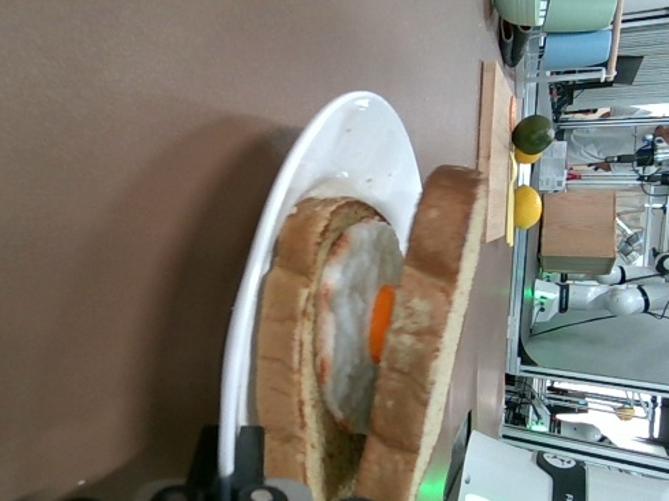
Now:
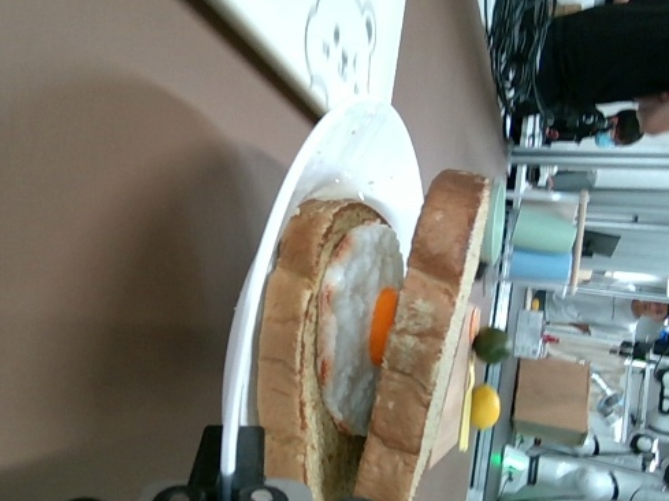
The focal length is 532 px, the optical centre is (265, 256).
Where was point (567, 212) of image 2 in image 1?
out of view
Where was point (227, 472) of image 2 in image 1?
moved
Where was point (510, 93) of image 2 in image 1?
out of view
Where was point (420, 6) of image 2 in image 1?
out of view
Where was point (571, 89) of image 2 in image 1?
out of view
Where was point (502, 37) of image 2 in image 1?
out of view
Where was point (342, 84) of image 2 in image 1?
out of view
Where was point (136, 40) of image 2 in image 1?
out of view
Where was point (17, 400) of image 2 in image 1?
out of view
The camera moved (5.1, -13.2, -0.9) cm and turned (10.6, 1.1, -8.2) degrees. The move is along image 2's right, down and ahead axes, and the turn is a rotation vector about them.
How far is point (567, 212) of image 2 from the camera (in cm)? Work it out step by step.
Same point in image 1: out of view, so can't triangulate
Depth ≈ 100.7 cm
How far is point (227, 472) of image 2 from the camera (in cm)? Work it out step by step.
Same point in image 1: it moved, so can't triangulate
Depth ≈ 13.2 cm
